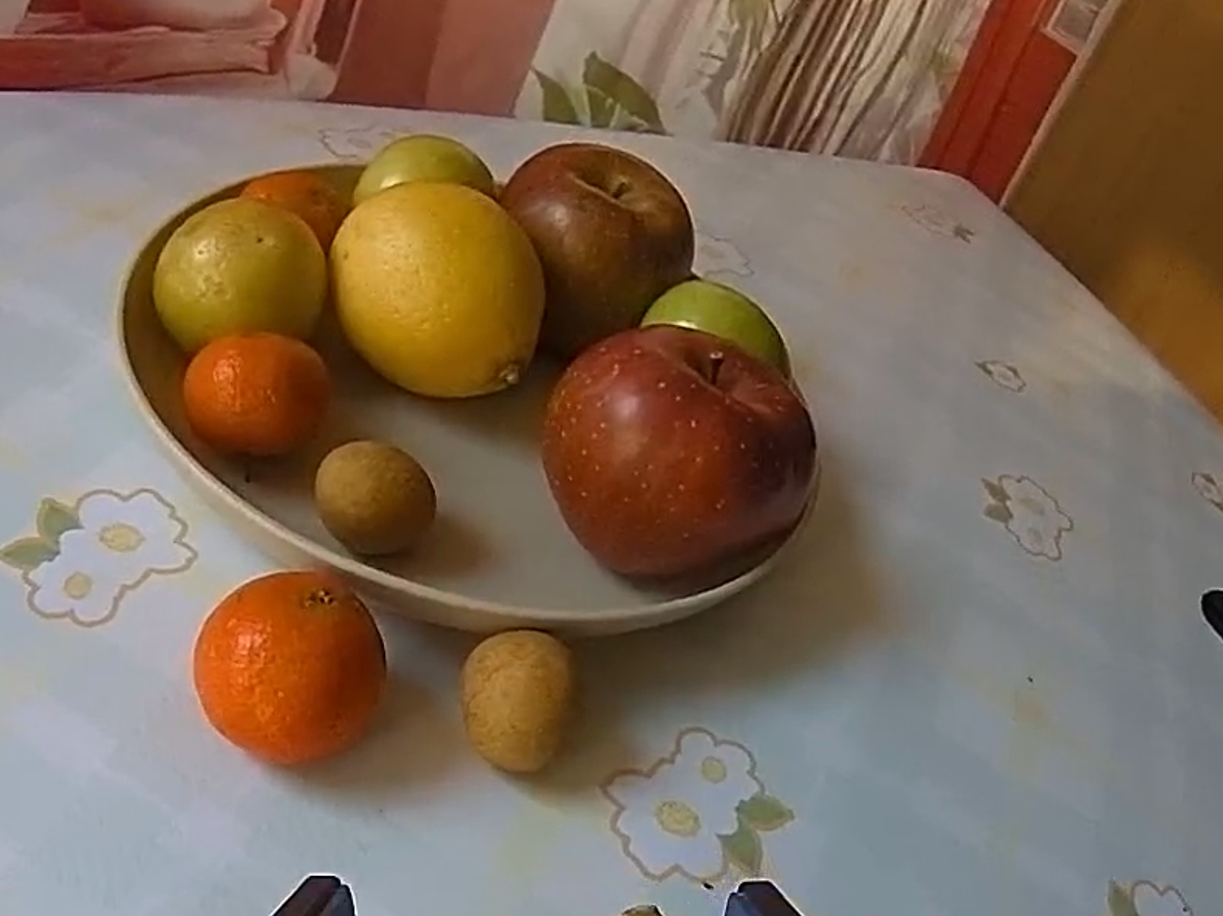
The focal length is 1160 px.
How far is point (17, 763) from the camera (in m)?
0.213
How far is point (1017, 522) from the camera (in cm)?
38.0
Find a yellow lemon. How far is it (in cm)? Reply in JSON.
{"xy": [440, 293], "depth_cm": 28.1}
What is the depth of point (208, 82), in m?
0.516
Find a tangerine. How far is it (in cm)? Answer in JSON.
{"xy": [285, 649], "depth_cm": 21.4}
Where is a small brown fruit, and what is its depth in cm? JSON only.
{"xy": [517, 676], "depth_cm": 23.5}
